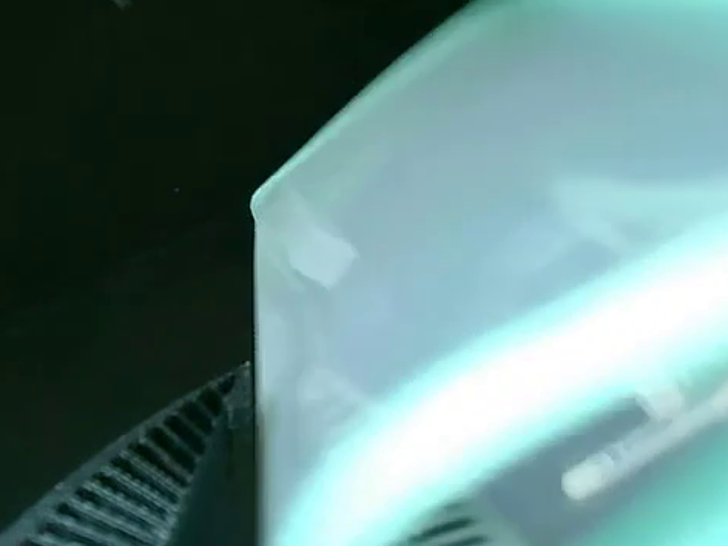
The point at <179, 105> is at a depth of 27 centimeters.
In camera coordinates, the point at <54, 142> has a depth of 27 centimeters.
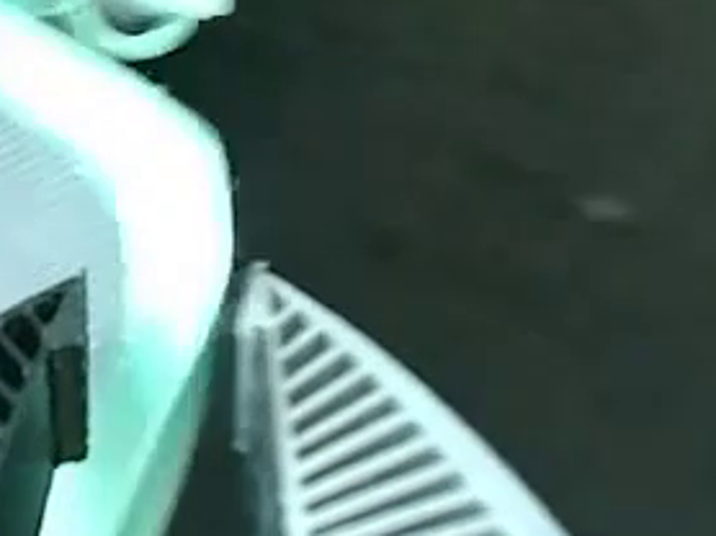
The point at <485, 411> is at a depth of 21 centimeters.
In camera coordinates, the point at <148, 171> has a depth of 13 centimeters.
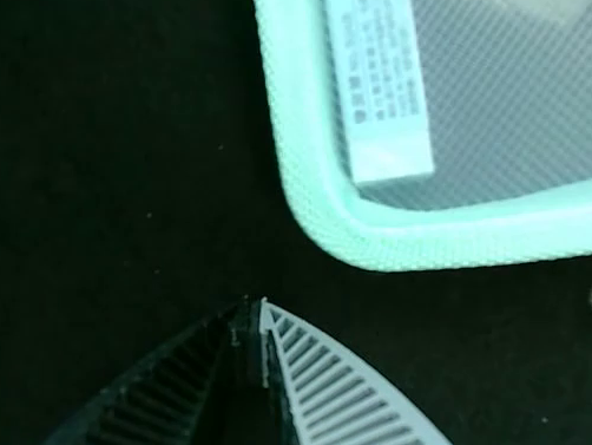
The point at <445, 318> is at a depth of 15 centimeters.
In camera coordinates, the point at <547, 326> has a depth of 15 centimeters.
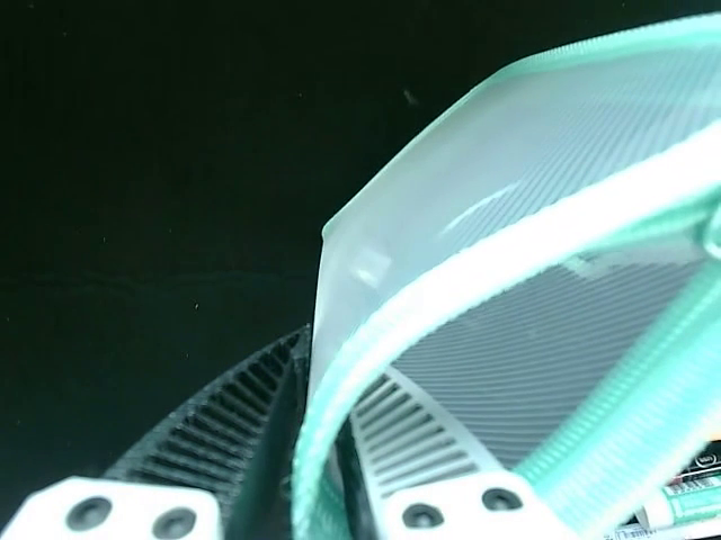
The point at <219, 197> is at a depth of 27 centimeters.
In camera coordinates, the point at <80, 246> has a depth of 28 centimeters.
